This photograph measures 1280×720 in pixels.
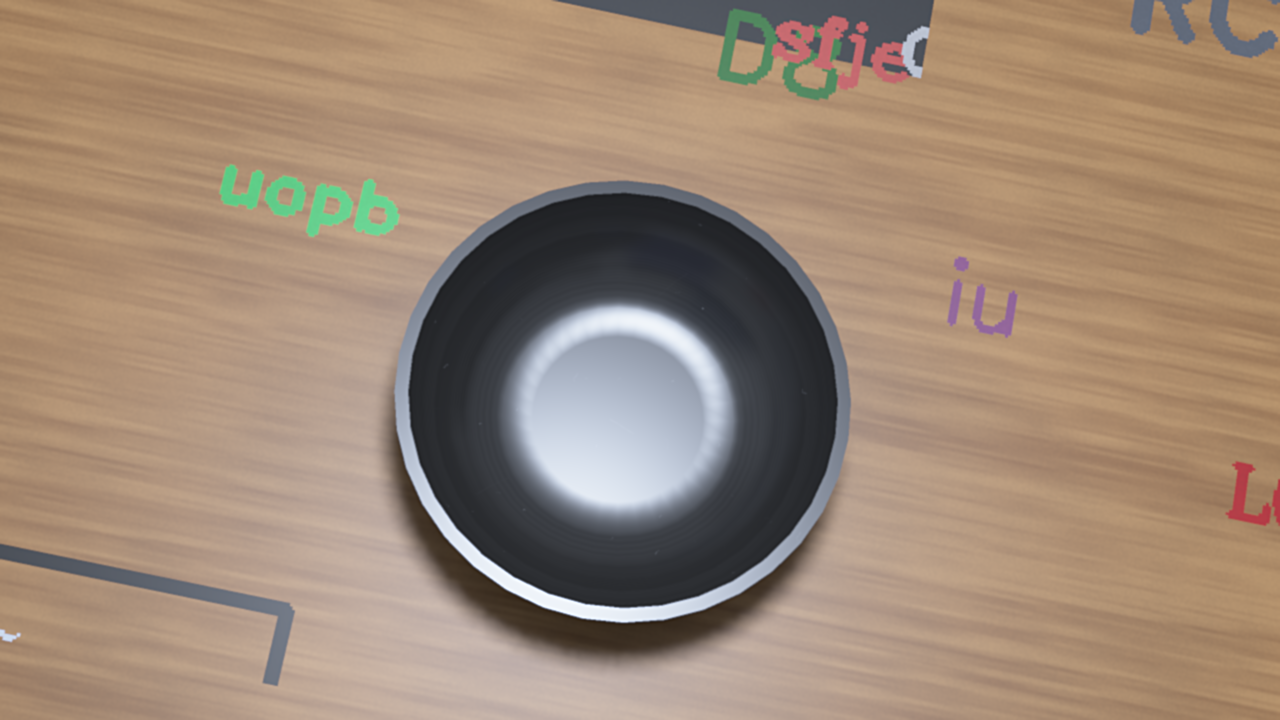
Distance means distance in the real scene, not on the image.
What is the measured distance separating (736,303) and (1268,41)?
15.5 cm

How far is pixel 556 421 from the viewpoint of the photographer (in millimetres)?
649

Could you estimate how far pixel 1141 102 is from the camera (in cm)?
68.8

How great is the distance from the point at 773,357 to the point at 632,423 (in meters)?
0.036

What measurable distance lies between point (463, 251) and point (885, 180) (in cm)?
10.9

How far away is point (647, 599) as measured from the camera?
625 millimetres

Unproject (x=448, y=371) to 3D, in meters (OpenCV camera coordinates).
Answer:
(-0.044, 0.003, 0.643)

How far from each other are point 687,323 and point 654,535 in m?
0.052

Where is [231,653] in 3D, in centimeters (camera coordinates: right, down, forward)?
(-9.3, 6.7, 63.3)

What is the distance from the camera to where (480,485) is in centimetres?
64.0

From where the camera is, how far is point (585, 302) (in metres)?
0.657

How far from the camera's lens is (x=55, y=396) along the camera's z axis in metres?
0.646

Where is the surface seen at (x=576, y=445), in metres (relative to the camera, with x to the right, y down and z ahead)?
(-0.015, 0.020, 0.648)

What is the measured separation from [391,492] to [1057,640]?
0.159 metres

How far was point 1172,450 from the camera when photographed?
2.177ft

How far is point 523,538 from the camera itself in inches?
25.05

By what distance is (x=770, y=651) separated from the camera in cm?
64.2

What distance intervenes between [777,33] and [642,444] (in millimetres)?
111
